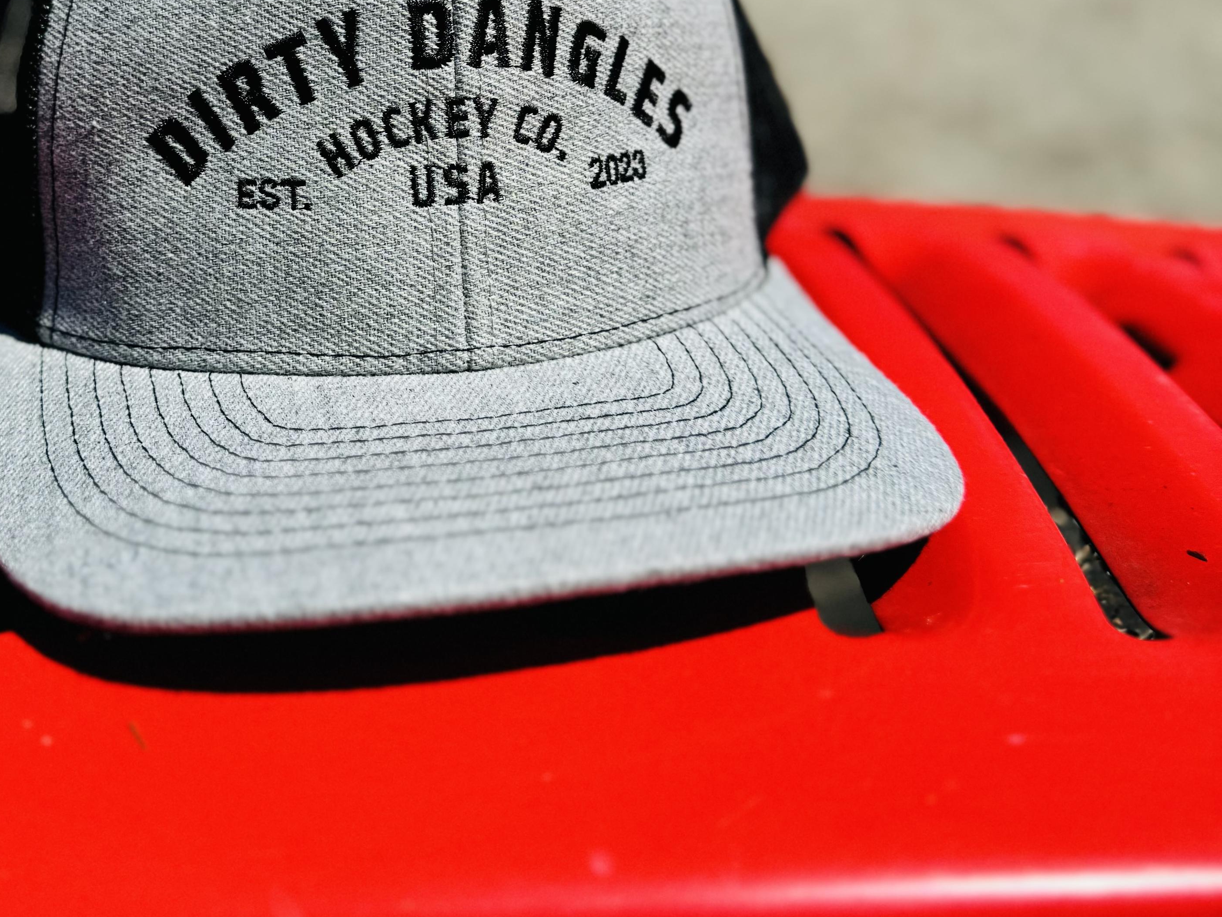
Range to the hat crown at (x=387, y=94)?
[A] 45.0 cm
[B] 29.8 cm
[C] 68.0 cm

A

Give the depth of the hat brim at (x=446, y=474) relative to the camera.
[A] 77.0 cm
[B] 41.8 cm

B

